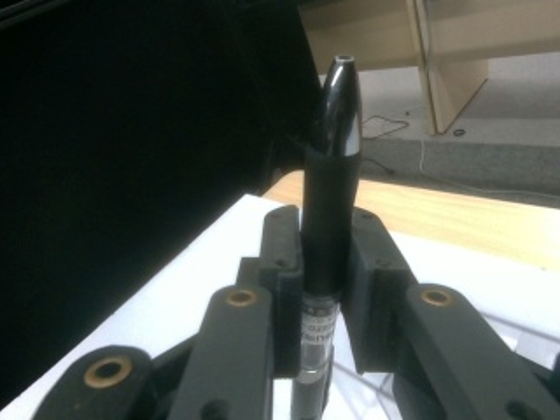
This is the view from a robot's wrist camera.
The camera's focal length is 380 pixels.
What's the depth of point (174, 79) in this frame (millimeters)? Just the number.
1191

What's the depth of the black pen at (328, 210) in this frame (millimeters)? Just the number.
84

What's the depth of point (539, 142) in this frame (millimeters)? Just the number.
1461

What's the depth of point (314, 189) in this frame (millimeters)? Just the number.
83

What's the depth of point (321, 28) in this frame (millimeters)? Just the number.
1734

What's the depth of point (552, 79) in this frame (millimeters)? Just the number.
1777

